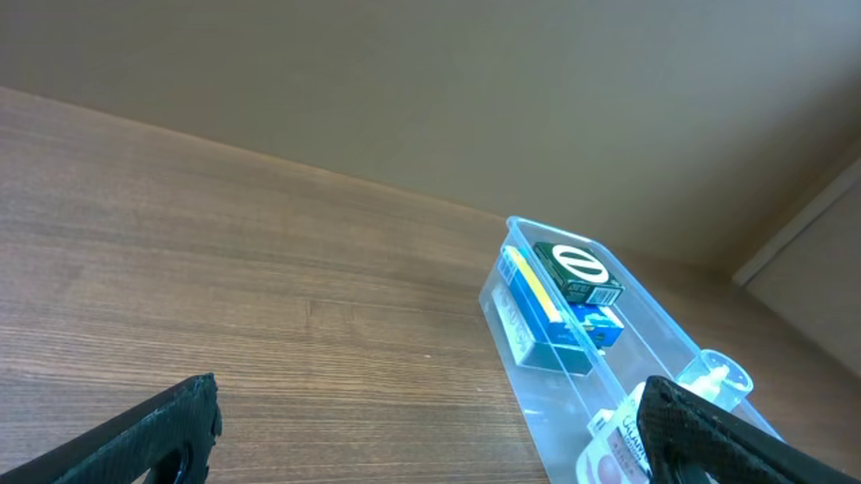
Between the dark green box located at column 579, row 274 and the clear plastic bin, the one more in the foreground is the clear plastic bin.
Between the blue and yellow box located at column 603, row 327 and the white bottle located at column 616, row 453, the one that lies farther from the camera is the blue and yellow box.
